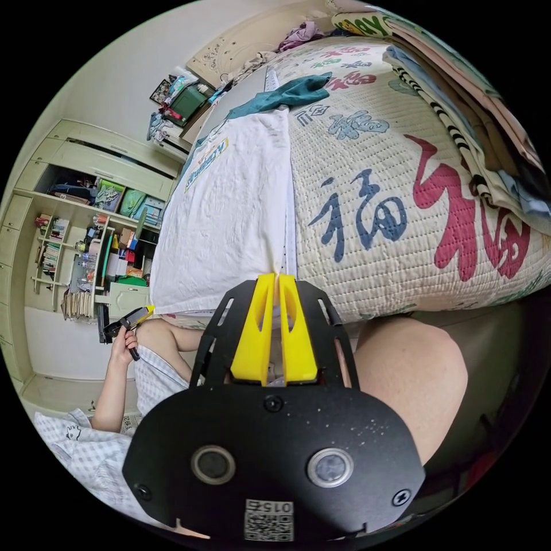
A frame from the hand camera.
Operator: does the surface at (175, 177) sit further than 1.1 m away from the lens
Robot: yes
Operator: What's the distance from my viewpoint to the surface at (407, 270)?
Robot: 0.130 m
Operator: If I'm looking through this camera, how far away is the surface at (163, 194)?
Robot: 1.981 m
